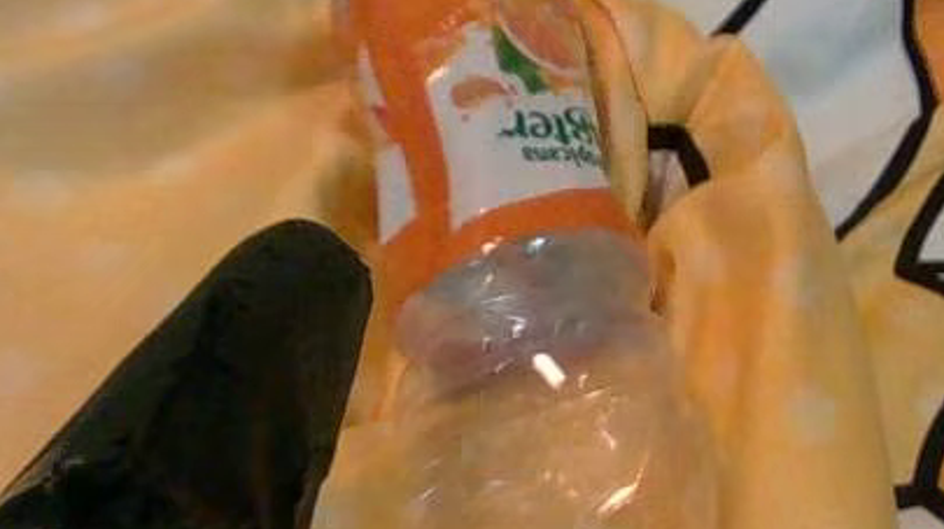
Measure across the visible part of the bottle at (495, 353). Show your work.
Actual span ≈ 4.9 cm
Edges: (399, 383), (648, 306)
Span in the image = √((648 - 399)² + (383 - 306)²) = 261 px
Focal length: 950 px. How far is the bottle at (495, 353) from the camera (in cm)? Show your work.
Distance from the camera = focal length × actual span / span in the image = 950 × 4.9 / 261 = 17.8 cm
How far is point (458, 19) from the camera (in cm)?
19.3
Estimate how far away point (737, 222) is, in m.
0.203
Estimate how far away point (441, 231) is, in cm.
17.5
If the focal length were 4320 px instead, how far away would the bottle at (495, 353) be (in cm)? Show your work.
Distance from the camera = focal length × actual span / span in the image = 4320 × 4.9 / 261 = 81.1 cm
